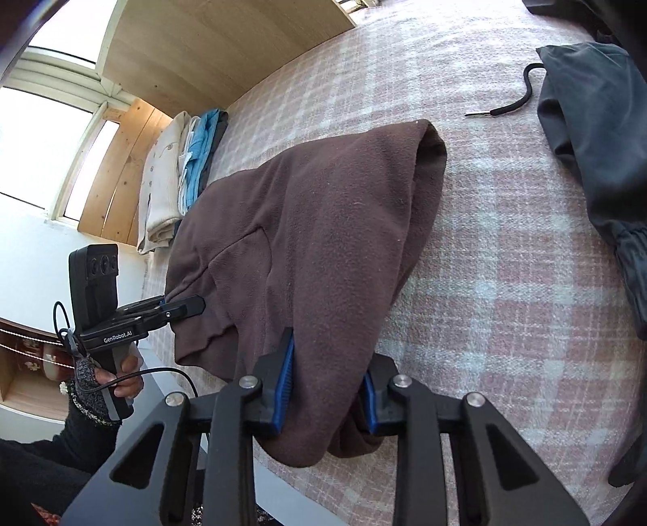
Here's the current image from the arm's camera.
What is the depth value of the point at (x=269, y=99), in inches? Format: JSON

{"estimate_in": 12.7}

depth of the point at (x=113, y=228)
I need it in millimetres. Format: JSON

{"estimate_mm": 511}

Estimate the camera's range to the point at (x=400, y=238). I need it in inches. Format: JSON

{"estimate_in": 3.7}

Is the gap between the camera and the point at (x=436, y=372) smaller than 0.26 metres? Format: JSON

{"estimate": true}

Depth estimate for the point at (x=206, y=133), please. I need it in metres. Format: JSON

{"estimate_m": 0.399}

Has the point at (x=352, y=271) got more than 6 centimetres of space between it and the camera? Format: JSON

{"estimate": true}

